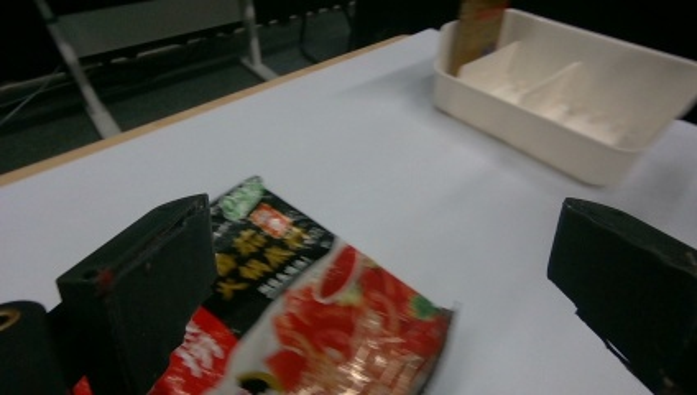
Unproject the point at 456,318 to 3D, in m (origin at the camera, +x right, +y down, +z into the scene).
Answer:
(0.075, 0.084, 0.248)

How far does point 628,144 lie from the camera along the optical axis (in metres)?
0.387

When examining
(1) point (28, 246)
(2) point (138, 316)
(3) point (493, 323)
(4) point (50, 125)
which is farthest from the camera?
(4) point (50, 125)

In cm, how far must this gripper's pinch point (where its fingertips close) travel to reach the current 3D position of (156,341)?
6.8

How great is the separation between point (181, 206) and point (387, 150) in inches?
12.50

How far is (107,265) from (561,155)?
0.388 m

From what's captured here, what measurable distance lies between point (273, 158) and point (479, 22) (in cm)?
27.6

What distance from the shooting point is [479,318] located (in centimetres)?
24.8

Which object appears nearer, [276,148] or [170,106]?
[276,148]

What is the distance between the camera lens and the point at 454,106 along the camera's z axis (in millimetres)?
415

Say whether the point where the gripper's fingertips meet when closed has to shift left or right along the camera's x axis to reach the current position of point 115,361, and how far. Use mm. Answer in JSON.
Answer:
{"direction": "left", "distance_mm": 47}

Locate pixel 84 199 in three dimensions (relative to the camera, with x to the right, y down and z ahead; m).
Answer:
(-0.233, 0.002, 0.313)

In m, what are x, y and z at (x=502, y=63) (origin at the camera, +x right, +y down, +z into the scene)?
(0.191, -0.168, 0.443)

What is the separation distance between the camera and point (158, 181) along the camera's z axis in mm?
333

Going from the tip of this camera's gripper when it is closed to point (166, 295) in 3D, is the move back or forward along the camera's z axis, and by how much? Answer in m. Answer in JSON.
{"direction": "back", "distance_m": 0.045}

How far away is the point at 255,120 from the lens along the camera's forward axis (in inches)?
16.16

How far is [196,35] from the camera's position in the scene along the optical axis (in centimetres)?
199.3

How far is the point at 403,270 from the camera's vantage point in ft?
0.901

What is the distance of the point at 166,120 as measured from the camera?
0.425 meters

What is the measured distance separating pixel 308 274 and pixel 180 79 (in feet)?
6.055

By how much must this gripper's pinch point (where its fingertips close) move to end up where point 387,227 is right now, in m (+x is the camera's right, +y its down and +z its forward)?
(0.023, 0.018, 0.191)

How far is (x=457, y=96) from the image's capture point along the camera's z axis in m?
0.402

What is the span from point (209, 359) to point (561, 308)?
0.238m

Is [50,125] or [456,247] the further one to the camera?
[50,125]

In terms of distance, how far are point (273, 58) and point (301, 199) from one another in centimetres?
187.1

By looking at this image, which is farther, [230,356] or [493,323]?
[493,323]

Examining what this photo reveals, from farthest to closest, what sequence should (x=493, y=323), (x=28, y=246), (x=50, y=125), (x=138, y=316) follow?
(x=50, y=125), (x=28, y=246), (x=493, y=323), (x=138, y=316)
